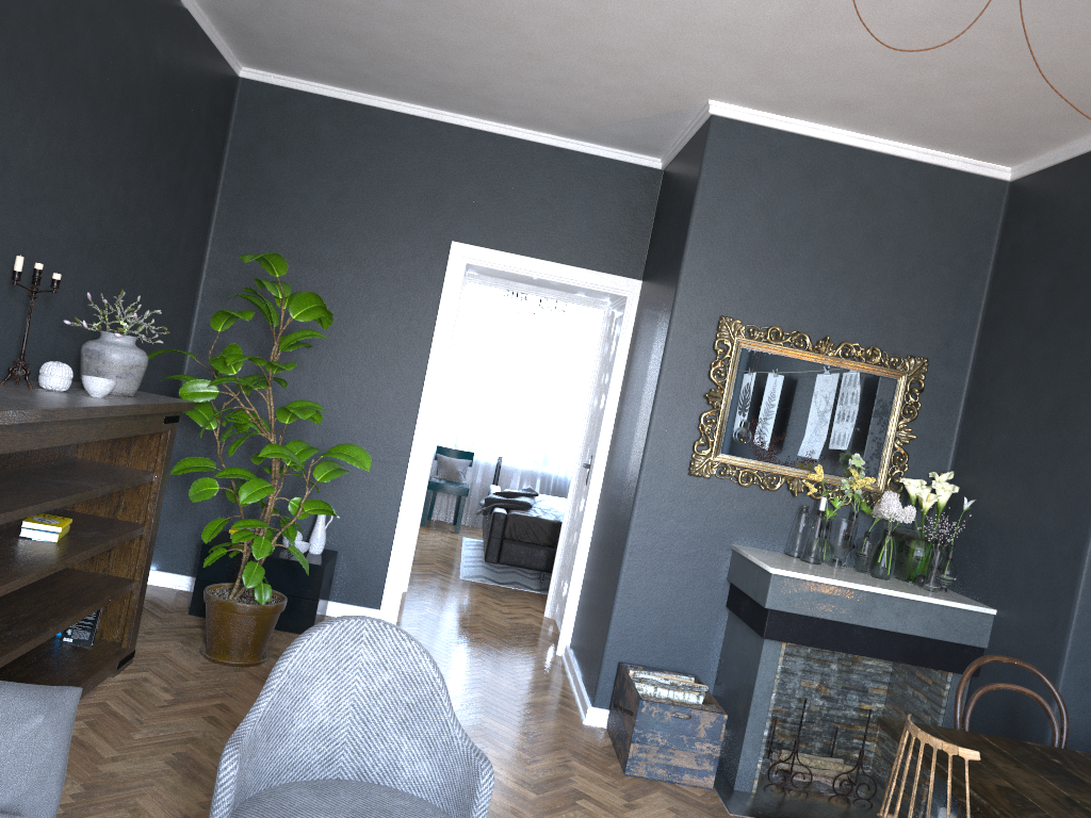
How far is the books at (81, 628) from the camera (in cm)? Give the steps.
Edge pixels: (57, 637), (101, 611)
True span ~ 21.9 cm
Apparent span = sqrt((101 - 57)**2 + (637 - 611)**2) = 51 px
Focal length ~ 940 px
Depth = focal length * true span / apparent span = 940 * 21.9 / 51 = 403.6 cm
